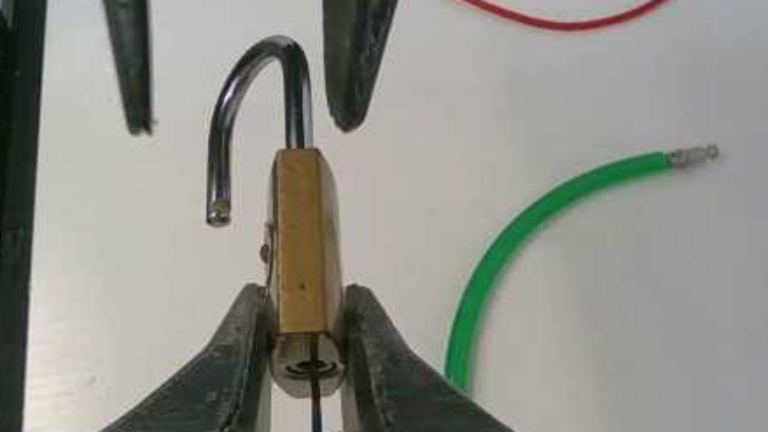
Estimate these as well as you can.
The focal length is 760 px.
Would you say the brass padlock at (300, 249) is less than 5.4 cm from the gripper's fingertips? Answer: Yes
